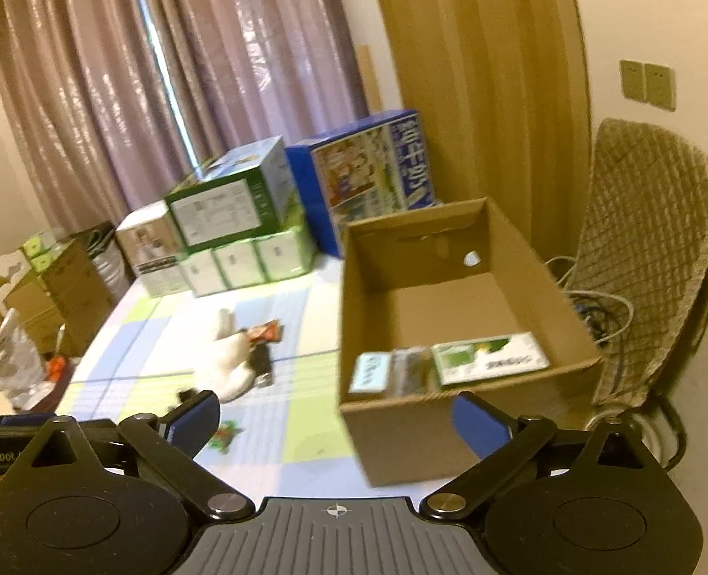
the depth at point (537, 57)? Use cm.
68.9 centimeters.

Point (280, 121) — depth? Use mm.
1475 millimeters.

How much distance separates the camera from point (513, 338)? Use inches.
15.0 inches.

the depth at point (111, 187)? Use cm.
150.7 centimeters.

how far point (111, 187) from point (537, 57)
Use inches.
71.3 inches.

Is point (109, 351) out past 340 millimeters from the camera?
Yes.

